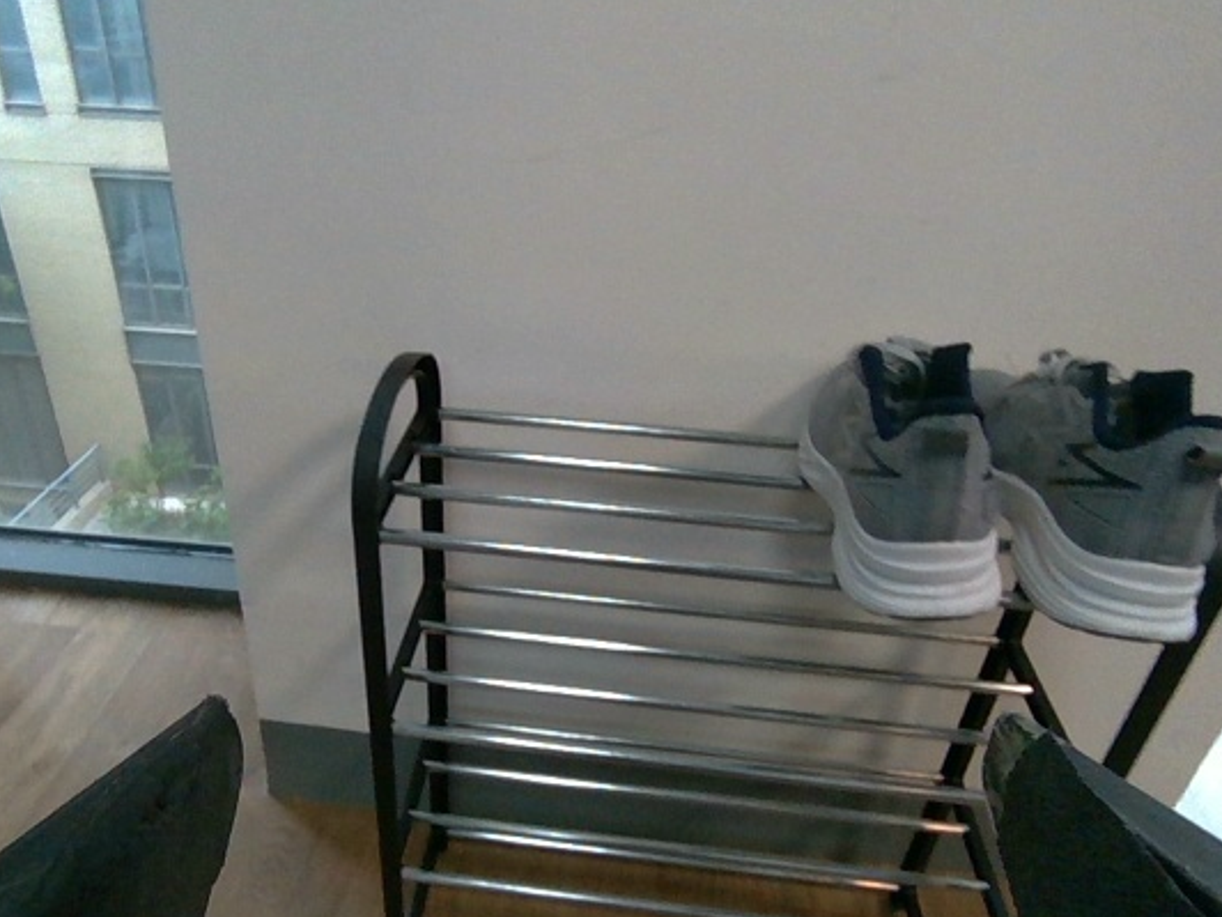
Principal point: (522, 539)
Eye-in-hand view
camera frame is x right, y down, z forward. where is the grey knit sneaker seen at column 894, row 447, in cm? (18.6, -4.6, 45.7)
